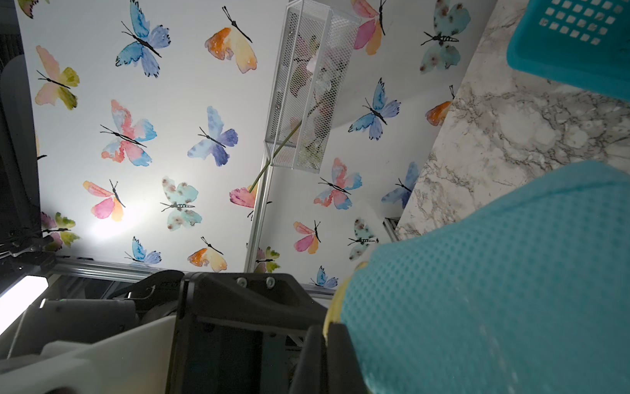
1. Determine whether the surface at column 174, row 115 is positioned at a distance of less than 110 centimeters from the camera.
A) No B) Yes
B
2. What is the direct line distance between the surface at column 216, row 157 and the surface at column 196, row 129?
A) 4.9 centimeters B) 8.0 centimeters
B
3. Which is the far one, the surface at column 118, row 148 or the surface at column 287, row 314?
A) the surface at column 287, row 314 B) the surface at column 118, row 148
B
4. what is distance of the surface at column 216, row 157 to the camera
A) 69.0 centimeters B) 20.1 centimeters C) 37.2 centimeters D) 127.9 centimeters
A
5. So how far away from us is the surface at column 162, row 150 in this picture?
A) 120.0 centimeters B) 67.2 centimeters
B
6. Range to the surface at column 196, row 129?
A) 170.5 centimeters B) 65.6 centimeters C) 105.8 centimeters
B
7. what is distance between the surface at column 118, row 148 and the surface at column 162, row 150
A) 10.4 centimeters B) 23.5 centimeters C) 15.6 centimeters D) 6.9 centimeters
A
